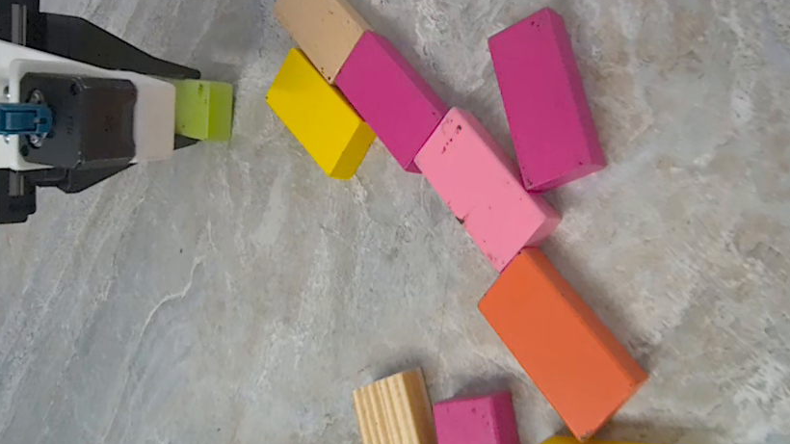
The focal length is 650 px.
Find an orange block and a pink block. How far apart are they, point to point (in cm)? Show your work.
Orange block: pixel (566, 351), depth ~ 23.1 cm
Pink block: pixel (510, 218), depth ~ 24.8 cm
Gap in the image plane ~ 4.7 cm
Depth gap = 24.8 - 23.1 = 1.7 cm
Distance = sqrt(gap in the image plane**2 + depth gap**2) = sqrt(4.7**2 + 1.7**2) = 5.0 cm
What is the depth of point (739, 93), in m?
0.23
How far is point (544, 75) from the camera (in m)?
0.25
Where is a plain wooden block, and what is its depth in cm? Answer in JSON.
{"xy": [394, 403], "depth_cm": 26.8}
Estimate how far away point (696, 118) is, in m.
0.23
